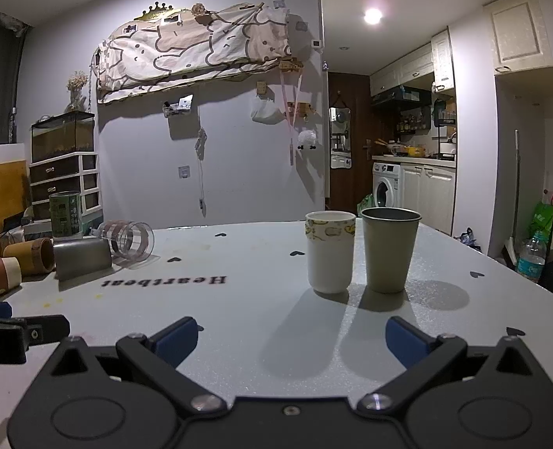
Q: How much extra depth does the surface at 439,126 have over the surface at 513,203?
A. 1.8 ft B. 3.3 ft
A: B
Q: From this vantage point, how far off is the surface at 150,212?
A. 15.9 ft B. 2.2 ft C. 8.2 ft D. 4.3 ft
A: D
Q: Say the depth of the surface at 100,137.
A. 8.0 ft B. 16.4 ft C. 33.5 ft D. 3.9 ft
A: D
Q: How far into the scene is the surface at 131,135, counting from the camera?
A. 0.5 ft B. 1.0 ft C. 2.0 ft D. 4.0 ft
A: D
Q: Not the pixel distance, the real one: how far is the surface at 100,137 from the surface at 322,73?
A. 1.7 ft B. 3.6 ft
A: B
